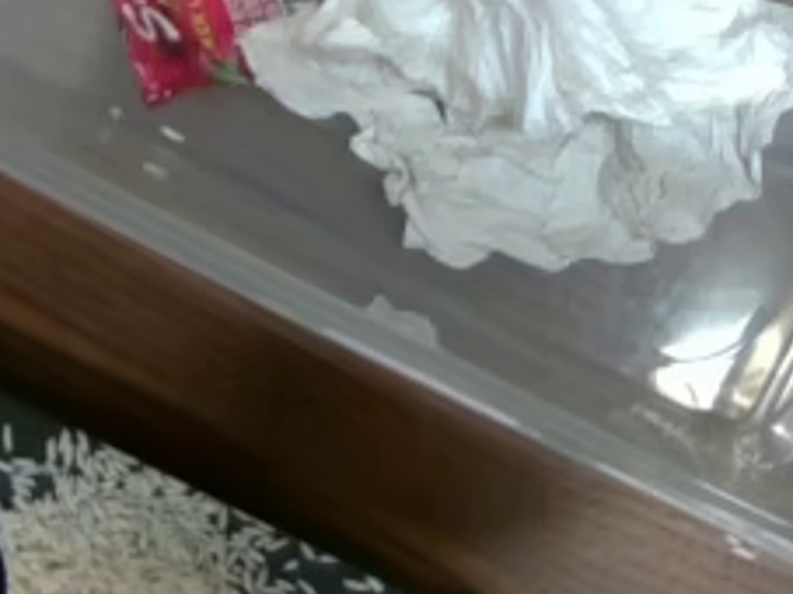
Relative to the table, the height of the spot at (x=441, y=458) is 0.000 m.
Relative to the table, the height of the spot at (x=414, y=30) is 0.030 m.
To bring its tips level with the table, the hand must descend 0.223 m.
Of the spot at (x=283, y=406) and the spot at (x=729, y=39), the spot at (x=729, y=39) is higher.
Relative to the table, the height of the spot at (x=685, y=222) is 0.018 m.
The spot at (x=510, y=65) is 0.036 m above the table.
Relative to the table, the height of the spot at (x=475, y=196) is 0.020 m.
